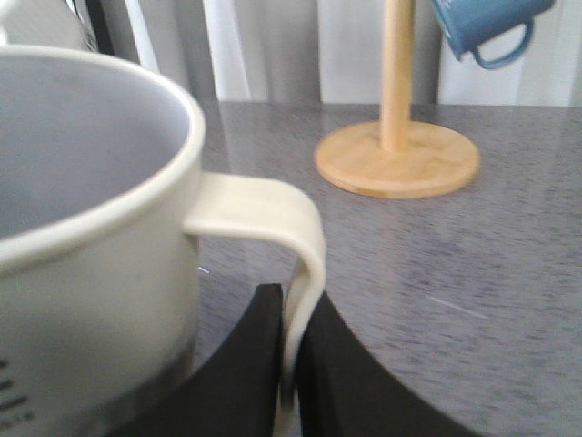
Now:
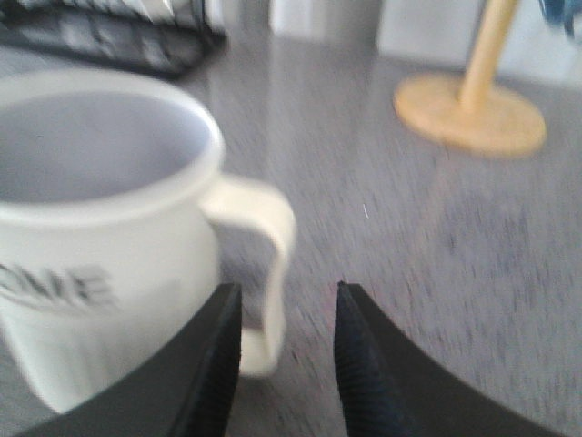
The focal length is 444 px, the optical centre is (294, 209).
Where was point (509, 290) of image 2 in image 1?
hidden
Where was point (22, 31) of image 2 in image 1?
out of view
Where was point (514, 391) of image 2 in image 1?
out of view
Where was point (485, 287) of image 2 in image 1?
hidden
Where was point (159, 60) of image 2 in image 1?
hidden
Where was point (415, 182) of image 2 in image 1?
hidden
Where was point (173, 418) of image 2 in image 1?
on the gripper
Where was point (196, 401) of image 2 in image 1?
on the gripper
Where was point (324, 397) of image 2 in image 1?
out of view
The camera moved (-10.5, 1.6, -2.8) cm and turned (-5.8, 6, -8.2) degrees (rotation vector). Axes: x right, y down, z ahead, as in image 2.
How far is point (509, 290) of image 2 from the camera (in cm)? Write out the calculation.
Same point in image 1: hidden, so can't triangulate
Depth by eye ≈ 23.7 cm
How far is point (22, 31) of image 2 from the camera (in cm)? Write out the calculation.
Same point in image 1: out of view, so can't triangulate
Depth by eye ≈ 47.3 cm
